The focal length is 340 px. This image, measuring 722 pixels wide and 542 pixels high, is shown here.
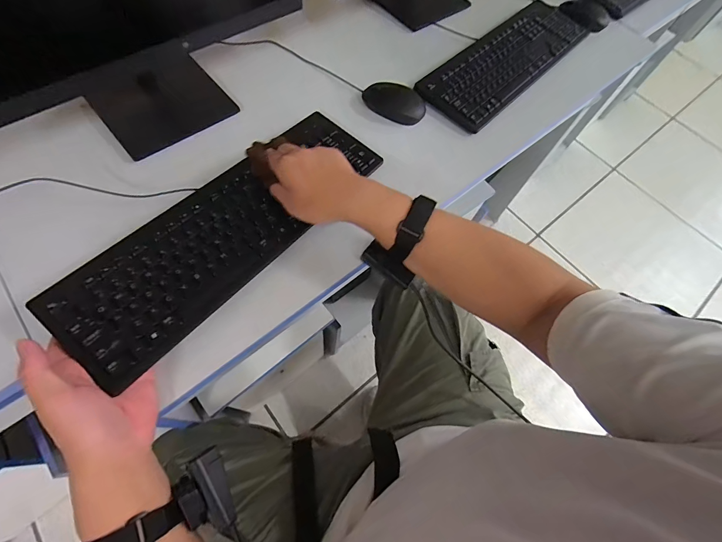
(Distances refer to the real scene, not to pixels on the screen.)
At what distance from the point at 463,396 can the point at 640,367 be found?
306 mm

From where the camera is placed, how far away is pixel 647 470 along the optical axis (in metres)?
0.212

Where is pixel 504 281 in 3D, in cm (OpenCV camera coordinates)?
(15.1, 1.1, 36.0)

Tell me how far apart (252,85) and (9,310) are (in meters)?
0.457

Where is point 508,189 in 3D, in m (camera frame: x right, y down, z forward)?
(0.615, -0.337, 1.417)

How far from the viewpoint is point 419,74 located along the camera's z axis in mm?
656

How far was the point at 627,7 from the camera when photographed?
0.787 meters

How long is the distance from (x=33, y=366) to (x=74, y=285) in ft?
0.345

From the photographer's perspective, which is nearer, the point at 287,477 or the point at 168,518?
the point at 168,518

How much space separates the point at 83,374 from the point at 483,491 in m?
0.372

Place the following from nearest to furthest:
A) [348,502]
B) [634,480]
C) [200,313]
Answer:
[634,480]
[200,313]
[348,502]

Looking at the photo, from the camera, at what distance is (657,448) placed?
221 millimetres

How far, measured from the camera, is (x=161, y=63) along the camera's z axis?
535 millimetres

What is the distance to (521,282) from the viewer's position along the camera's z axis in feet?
1.153

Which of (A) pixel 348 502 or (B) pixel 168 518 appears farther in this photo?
(A) pixel 348 502

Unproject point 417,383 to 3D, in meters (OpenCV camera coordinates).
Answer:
(0.092, 0.182, 0.559)

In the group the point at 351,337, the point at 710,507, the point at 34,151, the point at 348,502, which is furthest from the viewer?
the point at 351,337

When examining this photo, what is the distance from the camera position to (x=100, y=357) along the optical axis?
332 mm

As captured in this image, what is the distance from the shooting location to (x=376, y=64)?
68.9 centimetres

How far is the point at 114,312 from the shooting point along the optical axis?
1.156 ft

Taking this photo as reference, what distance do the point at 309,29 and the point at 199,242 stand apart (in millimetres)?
559

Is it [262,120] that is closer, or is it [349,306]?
[262,120]

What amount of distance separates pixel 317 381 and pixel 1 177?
0.872m
